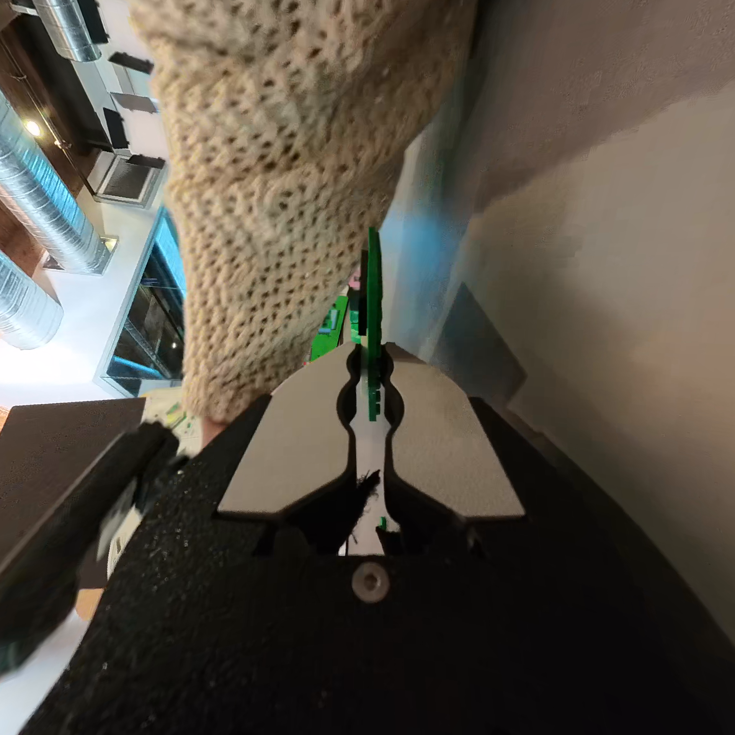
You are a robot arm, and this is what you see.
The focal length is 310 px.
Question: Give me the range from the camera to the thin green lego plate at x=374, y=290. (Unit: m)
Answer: 0.107

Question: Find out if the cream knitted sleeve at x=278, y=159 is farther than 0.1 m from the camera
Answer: Yep.

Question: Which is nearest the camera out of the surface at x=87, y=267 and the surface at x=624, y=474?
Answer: surface at x=624, y=474

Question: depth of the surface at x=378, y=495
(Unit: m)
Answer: 0.284

